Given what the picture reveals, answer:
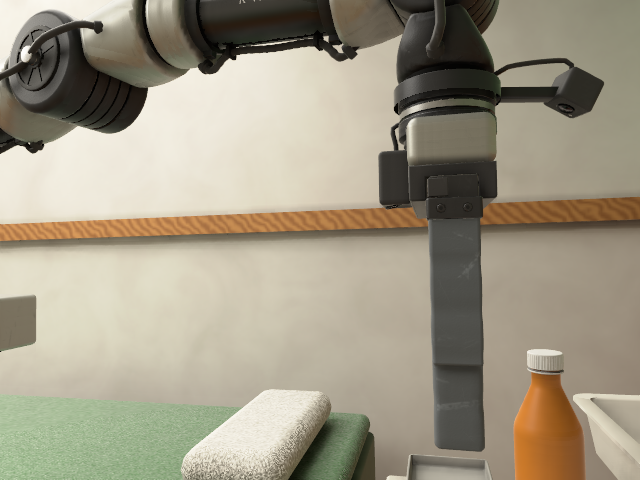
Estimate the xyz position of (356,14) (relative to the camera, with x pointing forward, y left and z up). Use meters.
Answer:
(0.327, -0.025, 0.153)

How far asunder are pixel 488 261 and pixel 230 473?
124.6 cm

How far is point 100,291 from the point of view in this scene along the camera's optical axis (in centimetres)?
226.1

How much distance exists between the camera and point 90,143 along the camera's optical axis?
2300 mm

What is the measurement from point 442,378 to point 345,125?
185.7 centimetres

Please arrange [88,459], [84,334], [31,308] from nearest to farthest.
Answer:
[31,308]
[88,459]
[84,334]

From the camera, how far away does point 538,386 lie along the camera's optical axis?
445 mm

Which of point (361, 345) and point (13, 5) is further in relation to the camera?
point (13, 5)

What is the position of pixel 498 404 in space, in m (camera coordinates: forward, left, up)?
(1.846, -0.686, -0.632)

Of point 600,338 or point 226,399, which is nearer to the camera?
point 600,338

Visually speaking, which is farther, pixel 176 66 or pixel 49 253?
pixel 49 253

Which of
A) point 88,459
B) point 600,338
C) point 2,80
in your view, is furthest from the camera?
point 600,338

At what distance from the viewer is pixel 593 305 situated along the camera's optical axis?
5.846ft

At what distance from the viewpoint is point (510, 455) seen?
6.004ft

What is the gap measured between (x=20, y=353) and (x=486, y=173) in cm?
267.5

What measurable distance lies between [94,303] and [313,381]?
3.628 feet

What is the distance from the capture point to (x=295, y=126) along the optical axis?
6.787ft

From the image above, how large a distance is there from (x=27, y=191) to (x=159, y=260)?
0.81 meters

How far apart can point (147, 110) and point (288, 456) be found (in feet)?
5.66

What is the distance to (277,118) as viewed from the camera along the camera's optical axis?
6.852ft

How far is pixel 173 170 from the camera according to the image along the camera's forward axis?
2195 millimetres

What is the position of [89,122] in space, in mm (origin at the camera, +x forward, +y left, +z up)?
(471, 226, 115)

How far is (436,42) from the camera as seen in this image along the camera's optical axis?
0.29 m
